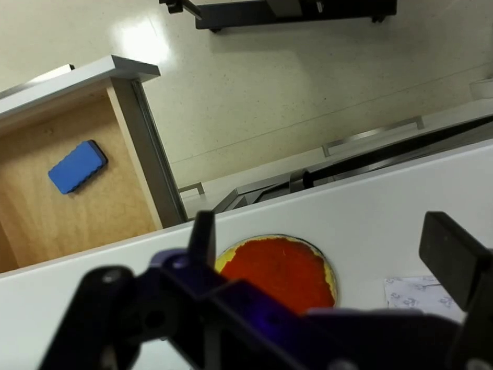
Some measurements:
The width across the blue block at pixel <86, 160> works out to 5.6 centimeters.
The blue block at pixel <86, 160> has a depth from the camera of 70.2 centimeters.
